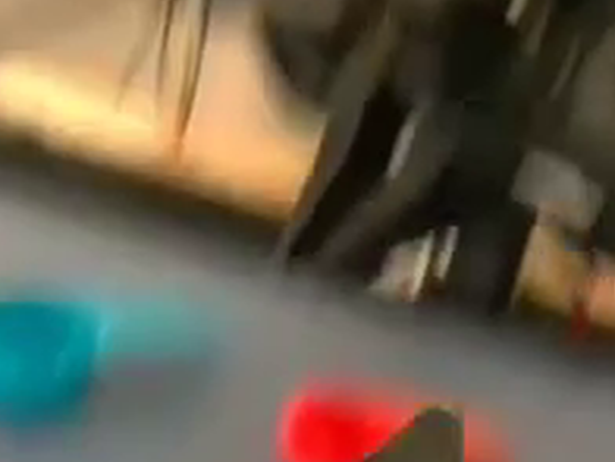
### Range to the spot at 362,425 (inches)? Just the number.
19.4

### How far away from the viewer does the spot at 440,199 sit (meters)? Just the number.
0.396

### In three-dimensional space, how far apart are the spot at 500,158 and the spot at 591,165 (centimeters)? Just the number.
3.5

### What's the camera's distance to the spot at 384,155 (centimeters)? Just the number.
40.2

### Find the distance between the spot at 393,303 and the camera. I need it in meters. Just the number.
0.663

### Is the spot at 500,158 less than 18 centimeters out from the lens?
No.

